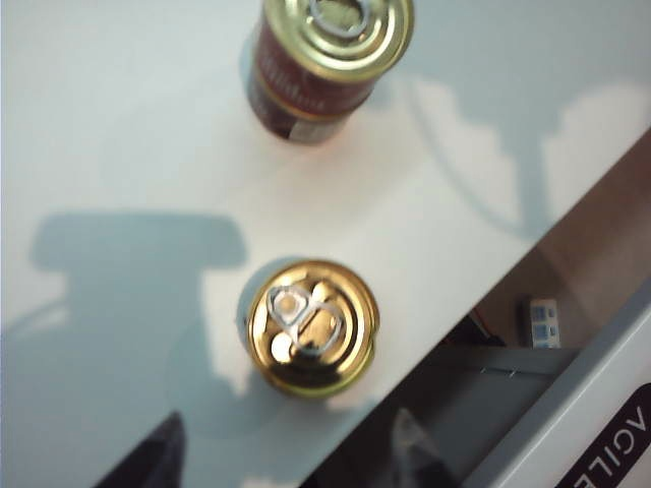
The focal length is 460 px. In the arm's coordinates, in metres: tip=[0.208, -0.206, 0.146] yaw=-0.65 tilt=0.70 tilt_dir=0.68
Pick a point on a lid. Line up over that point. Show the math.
Lid: pixel (312, 314)
Spot straight below the gripper: (265, 379)
Gap right in the picture ≈ 0.018 m
Gap up in the picture ≈ 0.025 m
Picture right, in the arm's axes = (cos(yaw), sin(yaw)) = (cos(-0.65), sin(-0.65)) = (0.796, -0.605)
Picture up, in the arm's axes = (-sin(yaw), cos(yaw)) = (0.605, 0.796)
Move = gap right * picture right + gap up * picture up = 0.018 * (0.796, -0.605) + 0.025 * (0.605, 0.796) = (0.029, 0.009) m
Target = tip + move = (0.208, -0.206) + (0.029, 0.009) = (0.237, -0.197) m
Length of the move = sqrt(0.029^2 + 0.009^2) = 0.030 m
Lined up already (within 0.02 m)? 0.030 >= 0.02, so no
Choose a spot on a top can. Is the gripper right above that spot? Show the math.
Top can: pixel (347, 41)
Spot straight below the gripper: (265, 379)
Gap right in the picture ≈ 0.021 m
Gap up in the picture ≈ 0.120 m
Picture right, in the arm's axes = (cos(yaw), sin(yaw)) = (cos(-0.65), sin(-0.65)) = (0.796, -0.605)
Picture up, in the arm's axes = (-sin(yaw), cos(yaw)) = (0.605, 0.796)
Move = gap right * picture right + gap up * picture up = 0.021 * (0.796, -0.605) + 0.120 * (0.605, 0.796) = (0.089, 0.083) m
Target = tip + move = (0.208, -0.206) + (0.089, 0.083) = (0.297, -0.123) m
Length of the move = sqrt(0.089^2 + 0.083^2) = 0.122 m
Lined up (within 0.02 m)? 0.122 >= 0.02, so no
